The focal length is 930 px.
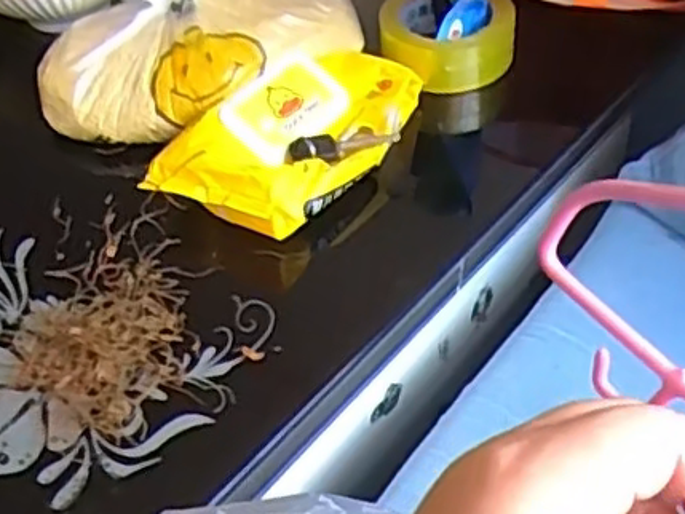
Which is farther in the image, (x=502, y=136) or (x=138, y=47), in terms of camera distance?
(x=502, y=136)

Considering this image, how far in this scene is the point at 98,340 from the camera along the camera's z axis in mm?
568

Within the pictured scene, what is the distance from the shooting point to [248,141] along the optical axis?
25.76 inches

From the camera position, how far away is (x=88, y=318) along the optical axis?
0.585m

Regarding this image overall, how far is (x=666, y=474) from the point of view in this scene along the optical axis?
208mm

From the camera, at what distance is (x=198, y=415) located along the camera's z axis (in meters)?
0.540

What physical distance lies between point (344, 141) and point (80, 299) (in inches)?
8.44

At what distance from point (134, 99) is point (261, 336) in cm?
23.3

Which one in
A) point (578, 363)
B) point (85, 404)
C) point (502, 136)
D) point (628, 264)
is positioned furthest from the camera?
point (502, 136)

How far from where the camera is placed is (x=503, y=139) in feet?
3.016

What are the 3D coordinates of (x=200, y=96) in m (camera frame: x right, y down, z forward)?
(-0.106, -0.119, 0.687)

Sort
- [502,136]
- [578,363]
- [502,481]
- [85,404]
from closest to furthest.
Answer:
[502,481] < [85,404] < [578,363] < [502,136]

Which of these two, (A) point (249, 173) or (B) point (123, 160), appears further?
(B) point (123, 160)

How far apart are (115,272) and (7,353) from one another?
0.289 ft

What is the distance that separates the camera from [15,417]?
0.547 metres

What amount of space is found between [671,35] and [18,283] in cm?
58.9

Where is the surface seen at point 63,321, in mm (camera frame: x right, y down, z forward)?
(-179, 41, 589)

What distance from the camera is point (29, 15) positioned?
81.5cm

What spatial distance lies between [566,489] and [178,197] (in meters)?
0.479

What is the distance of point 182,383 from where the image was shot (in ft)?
1.828

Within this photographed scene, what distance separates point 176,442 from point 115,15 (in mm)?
391

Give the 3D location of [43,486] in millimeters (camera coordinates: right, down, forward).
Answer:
(-167, 128, 514)

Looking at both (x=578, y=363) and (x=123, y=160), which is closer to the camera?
(x=578, y=363)
